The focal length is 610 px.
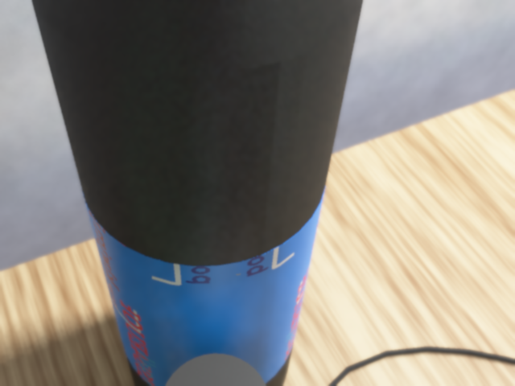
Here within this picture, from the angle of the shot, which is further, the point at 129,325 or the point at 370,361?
the point at 370,361

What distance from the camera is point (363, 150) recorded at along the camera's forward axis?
1.467 feet

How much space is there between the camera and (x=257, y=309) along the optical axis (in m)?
0.23

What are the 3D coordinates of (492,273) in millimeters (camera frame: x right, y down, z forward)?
(147, 50, 384)

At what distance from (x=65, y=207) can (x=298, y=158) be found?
0.33 metres

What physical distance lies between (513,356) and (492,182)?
134 millimetres

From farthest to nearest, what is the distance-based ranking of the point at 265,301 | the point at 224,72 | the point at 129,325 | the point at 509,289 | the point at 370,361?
the point at 509,289 → the point at 370,361 → the point at 129,325 → the point at 265,301 → the point at 224,72

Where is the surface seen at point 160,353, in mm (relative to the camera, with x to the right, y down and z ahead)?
(-39, 65, 249)

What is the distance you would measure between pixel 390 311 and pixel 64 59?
0.883 ft

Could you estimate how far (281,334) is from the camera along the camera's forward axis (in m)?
0.26

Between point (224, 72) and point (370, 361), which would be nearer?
point (224, 72)

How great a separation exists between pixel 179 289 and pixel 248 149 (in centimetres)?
7.0

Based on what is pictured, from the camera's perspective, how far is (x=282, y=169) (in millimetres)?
170

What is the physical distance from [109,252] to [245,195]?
0.07m

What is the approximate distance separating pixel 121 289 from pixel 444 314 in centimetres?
21.4

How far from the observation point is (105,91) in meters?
0.14

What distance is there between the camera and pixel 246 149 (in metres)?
0.16

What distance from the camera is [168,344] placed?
24.0 cm

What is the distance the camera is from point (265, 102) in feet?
0.48

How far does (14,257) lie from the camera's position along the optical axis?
18.52 inches

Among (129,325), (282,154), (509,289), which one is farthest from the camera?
(509,289)

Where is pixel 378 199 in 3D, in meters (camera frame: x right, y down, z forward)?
(0.083, 0.004, 0.418)

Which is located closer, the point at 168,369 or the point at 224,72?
the point at 224,72
